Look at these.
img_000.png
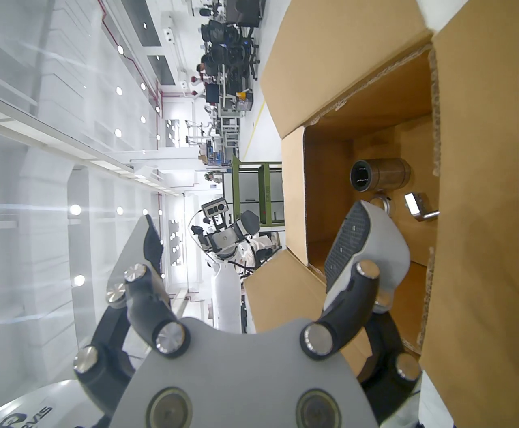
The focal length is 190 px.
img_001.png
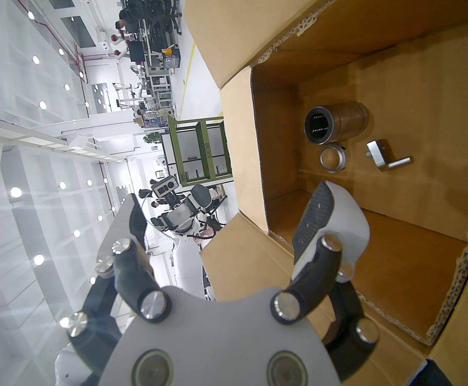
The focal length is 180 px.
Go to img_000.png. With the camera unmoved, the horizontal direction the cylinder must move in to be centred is left.
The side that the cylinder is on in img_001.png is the right.
